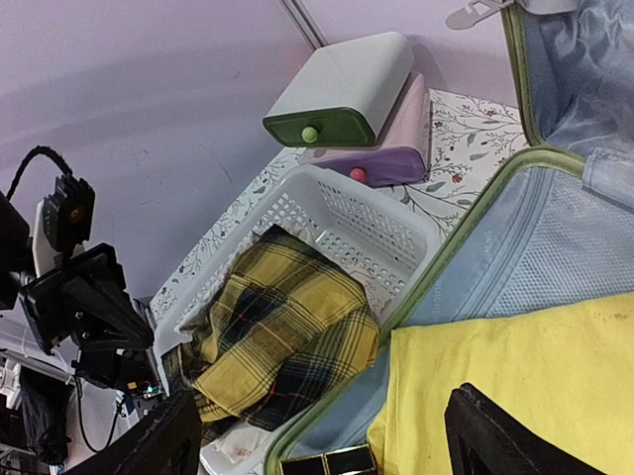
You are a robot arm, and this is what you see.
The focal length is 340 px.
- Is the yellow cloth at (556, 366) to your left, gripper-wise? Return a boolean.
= false
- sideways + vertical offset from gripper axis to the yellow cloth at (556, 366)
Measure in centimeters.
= right: 18.4; down: 9.2
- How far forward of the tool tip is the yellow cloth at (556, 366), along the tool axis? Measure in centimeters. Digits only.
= 7.9
